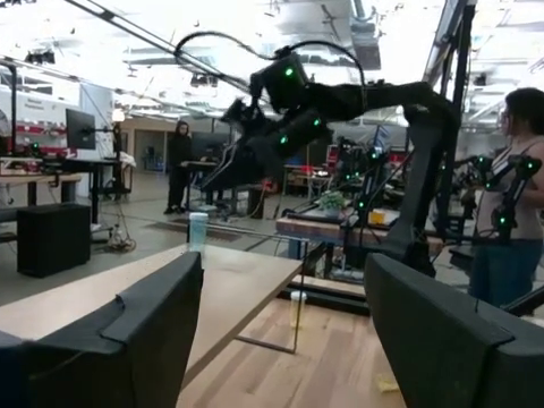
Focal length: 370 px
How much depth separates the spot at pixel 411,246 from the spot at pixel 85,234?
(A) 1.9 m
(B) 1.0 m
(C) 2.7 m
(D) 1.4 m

C

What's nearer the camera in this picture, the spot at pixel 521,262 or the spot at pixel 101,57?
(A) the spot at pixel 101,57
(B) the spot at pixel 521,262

B

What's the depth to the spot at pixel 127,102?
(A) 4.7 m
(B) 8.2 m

A

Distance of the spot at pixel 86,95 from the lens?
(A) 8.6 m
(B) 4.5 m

B

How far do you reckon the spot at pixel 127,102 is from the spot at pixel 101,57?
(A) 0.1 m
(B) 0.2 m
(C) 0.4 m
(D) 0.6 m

D

